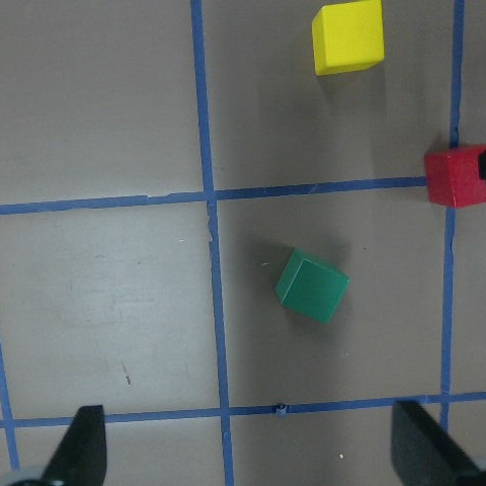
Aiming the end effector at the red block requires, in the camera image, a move up.
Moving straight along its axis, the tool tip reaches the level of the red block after 10.5 inches.
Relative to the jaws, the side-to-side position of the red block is 8.0 inches right.
